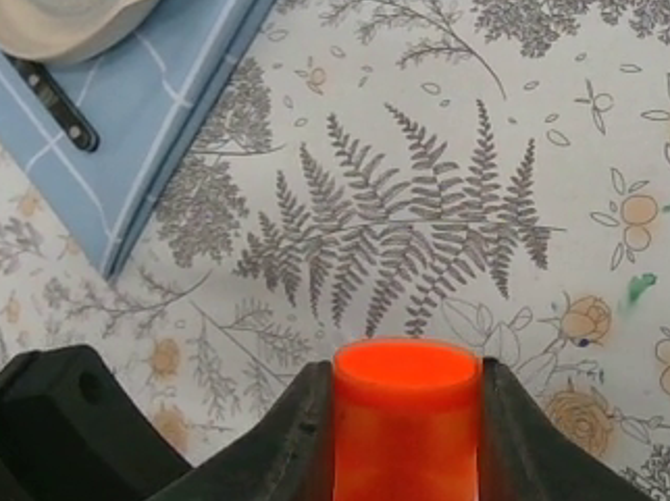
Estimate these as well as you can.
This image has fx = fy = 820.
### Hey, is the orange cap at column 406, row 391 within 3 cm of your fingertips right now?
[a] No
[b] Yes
b

